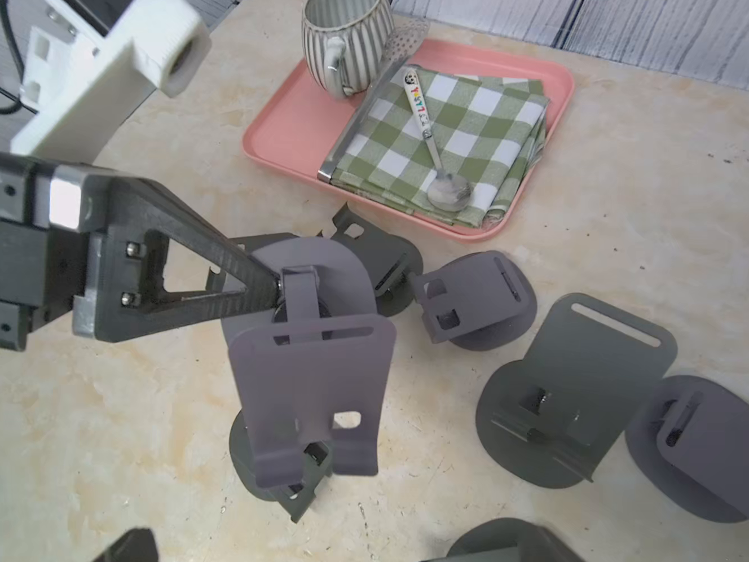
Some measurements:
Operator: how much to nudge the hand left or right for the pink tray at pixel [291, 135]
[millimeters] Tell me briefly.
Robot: 58 mm left, more or less.
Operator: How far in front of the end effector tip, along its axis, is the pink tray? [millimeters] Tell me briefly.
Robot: The pink tray: 414 mm.
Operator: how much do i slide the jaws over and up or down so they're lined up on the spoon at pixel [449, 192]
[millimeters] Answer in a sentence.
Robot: Shift it 95 mm right and 32 mm up.
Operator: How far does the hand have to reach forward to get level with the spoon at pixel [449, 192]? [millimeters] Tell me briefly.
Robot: The spoon at pixel [449, 192]: 287 mm.
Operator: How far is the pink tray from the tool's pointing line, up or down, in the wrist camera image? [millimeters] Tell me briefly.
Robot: About 70 mm up.
